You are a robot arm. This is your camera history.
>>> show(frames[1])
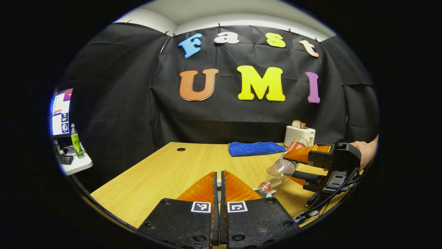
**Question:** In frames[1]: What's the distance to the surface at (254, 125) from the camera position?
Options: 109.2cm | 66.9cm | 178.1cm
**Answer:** 66.9cm

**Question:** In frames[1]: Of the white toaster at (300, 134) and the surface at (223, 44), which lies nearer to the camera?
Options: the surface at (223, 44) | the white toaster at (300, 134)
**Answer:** the white toaster at (300, 134)

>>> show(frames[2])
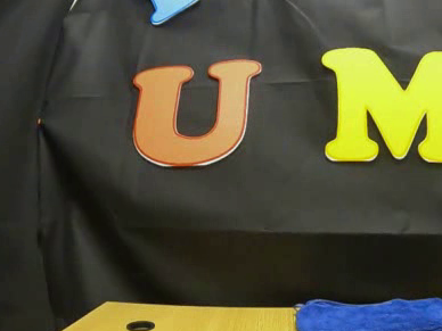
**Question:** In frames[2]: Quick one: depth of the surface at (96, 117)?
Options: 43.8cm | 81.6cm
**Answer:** 81.6cm

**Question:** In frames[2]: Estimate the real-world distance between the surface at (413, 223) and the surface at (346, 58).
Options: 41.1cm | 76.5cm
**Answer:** 41.1cm

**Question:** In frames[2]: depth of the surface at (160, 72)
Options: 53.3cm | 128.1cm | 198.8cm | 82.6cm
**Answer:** 82.6cm

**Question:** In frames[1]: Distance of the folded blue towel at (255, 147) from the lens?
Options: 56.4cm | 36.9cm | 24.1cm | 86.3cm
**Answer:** 56.4cm

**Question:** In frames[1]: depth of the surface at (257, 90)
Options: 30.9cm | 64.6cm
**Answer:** 64.6cm

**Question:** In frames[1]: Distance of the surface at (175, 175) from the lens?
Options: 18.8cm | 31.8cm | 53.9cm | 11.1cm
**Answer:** 31.8cm

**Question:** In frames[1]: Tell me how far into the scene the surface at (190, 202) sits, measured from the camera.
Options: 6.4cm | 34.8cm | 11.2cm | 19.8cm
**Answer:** 6.4cm

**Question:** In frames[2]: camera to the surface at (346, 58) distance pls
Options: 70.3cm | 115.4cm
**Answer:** 70.3cm

